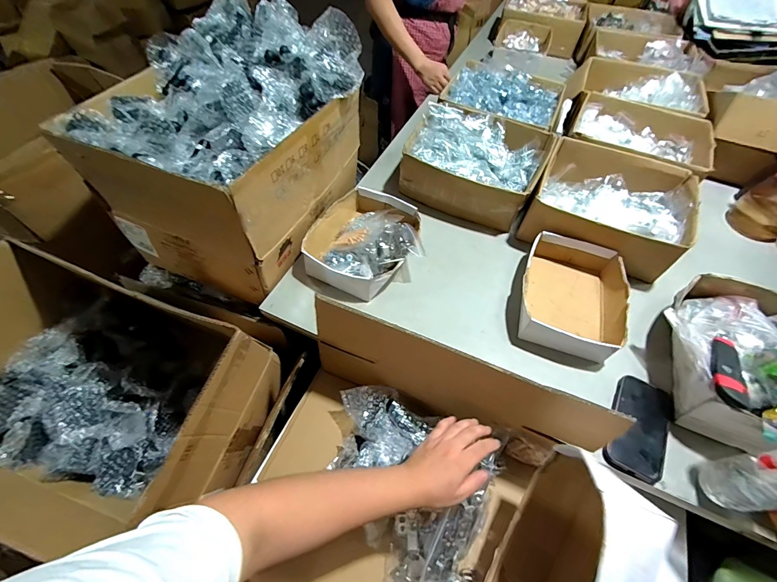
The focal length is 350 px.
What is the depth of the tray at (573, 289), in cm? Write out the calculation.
Opposite edges: (521, 283), (627, 312)
Actual span ≈ 22.0 cm
Apparent span = √((627 - 521)² + (312 - 283)²) = 110 px
Distance from the camera = focal length · actual span / apparent span = 350 · 22.0 / 110 = 70.0 cm
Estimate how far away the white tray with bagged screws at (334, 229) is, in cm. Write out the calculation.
Opposite edges: (384, 192), (336, 289)
Actual span ≈ 23.4 cm
Apparent span = √((384 - 336)² + (289 - 192)²) = 108 px
Distance from the camera = focal length · actual span / apparent span = 350 · 23.4 / 108 = 75.8 cm
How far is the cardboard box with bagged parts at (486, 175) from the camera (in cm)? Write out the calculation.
Opposite edges: (407, 143), (535, 186)
Actual span ≈ 33.9 cm
Apparent span = √((535 - 407)² + (186 - 143)²) = 135 px
Distance from the camera = focal length · actual span / apparent span = 350 · 33.9 / 135 = 87.9 cm
